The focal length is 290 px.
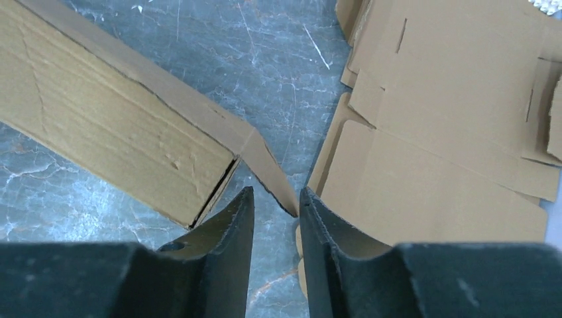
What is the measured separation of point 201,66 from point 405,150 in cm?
28.8

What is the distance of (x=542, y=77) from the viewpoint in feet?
1.55

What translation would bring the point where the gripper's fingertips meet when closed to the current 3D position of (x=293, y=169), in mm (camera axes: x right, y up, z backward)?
(19, 4, -207)

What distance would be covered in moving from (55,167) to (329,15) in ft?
1.24

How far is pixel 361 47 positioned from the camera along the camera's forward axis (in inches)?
15.34

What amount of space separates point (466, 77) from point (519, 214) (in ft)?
0.72

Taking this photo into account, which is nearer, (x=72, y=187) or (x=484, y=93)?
(x=72, y=187)

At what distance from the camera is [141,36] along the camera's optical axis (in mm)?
329

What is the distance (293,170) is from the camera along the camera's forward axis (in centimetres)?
35.6

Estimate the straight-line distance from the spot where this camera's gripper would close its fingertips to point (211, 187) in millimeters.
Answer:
33

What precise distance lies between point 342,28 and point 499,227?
36.5 cm

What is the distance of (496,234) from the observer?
1.356 feet

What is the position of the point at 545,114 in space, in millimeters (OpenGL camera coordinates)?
(432, 73, -461)

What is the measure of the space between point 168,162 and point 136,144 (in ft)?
0.06

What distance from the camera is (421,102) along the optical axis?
16.13 inches

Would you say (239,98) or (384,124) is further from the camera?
(384,124)

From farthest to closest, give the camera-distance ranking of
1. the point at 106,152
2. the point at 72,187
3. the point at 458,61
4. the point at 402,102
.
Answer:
1. the point at 458,61
2. the point at 402,102
3. the point at 72,187
4. the point at 106,152

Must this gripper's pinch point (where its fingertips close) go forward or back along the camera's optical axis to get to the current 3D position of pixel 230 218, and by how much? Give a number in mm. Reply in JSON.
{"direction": "back", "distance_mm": 51}

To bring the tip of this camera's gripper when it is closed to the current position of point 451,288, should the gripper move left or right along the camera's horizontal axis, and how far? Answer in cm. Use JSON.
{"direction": "right", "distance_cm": 2.0}

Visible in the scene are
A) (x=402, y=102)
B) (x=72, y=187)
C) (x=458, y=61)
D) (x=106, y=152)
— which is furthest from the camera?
(x=458, y=61)

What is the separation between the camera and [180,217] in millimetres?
147

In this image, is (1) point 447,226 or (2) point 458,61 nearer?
(1) point 447,226

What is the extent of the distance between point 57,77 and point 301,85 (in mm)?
277

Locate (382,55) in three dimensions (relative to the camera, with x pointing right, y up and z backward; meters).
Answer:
(0.145, 0.146, -0.401)

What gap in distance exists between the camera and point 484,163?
0.42 meters

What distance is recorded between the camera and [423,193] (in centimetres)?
39.2

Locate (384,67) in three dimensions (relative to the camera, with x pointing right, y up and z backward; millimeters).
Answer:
(147, 130, -400)
